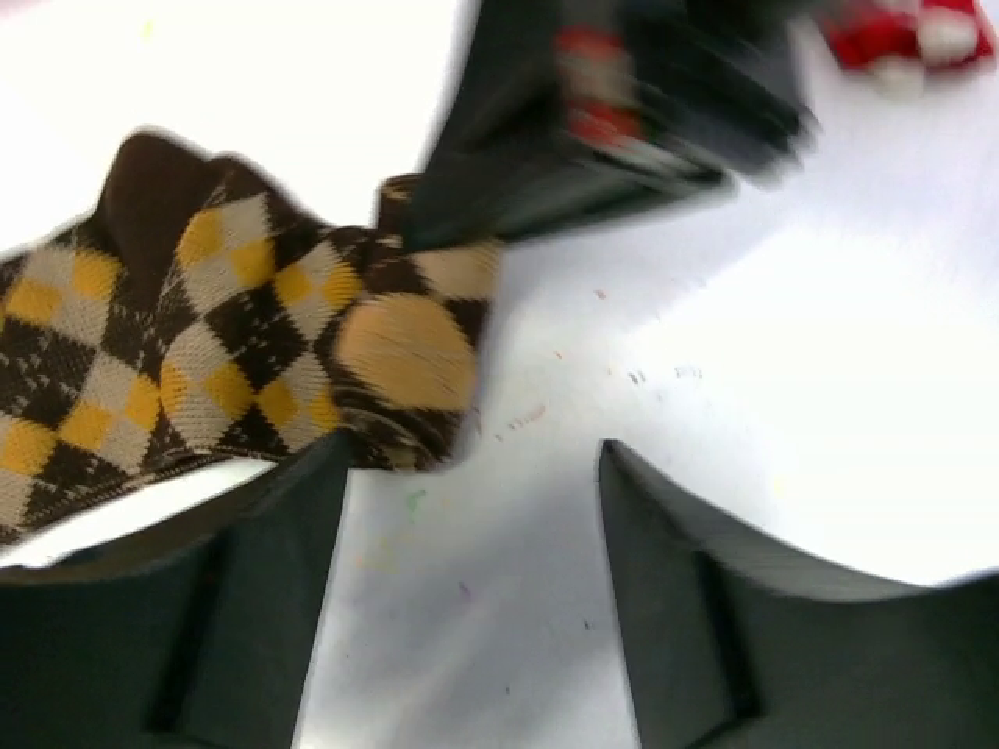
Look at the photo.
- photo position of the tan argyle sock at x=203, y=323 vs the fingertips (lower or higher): higher
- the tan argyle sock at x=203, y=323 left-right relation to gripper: left
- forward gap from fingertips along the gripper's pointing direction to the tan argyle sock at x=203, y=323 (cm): 3.7
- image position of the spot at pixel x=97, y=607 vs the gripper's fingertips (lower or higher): lower
